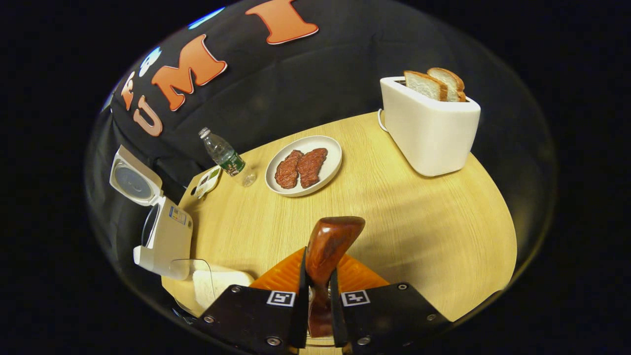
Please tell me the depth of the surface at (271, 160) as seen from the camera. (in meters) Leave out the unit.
0.430
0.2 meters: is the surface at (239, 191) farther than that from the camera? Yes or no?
yes
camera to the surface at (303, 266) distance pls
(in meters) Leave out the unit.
0.104
